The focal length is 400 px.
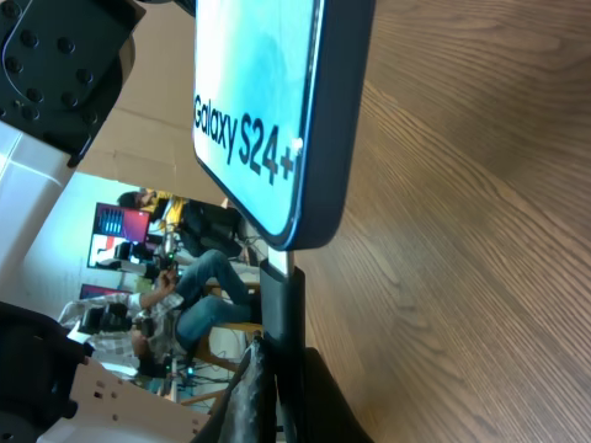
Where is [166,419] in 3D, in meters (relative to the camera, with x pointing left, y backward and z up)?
(0.113, -0.350, -0.174)

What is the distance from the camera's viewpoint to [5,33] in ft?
0.54

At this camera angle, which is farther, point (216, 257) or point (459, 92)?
point (216, 257)

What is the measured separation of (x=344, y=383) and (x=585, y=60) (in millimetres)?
453

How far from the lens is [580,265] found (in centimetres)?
29.2

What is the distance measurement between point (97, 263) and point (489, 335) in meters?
3.43

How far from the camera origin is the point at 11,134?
0.18 m

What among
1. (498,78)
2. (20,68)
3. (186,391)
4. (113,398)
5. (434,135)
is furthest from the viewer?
(186,391)

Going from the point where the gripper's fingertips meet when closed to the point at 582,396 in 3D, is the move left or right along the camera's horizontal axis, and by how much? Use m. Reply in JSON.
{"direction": "right", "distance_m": 0.199}

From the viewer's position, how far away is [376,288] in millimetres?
519

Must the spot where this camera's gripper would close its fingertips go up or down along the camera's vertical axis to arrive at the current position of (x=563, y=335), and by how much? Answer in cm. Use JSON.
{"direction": "down", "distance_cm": 5.0}

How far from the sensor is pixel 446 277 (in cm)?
41.1

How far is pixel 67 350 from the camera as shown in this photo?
0.31 m

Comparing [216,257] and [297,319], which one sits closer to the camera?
[297,319]

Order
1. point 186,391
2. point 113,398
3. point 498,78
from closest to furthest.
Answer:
point 113,398
point 498,78
point 186,391

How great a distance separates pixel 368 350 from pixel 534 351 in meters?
0.23

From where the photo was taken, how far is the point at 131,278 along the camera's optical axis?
286.9 cm

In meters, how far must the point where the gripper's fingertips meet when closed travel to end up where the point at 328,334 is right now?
0.54

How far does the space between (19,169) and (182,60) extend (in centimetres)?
63.2

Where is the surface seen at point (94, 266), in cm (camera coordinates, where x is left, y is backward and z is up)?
(164.7, -325.7, -36.7)

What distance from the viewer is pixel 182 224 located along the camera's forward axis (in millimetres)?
3546

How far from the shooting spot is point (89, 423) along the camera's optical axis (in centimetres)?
28.9

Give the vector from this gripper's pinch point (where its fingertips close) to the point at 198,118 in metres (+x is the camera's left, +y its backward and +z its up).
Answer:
(0.026, -0.013, 0.062)

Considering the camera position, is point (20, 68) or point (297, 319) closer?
point (297, 319)

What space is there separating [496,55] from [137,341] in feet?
6.17

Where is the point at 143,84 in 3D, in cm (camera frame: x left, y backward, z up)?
(29.3, -76.4, 26.4)

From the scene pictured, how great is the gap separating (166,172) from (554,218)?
28.72 inches
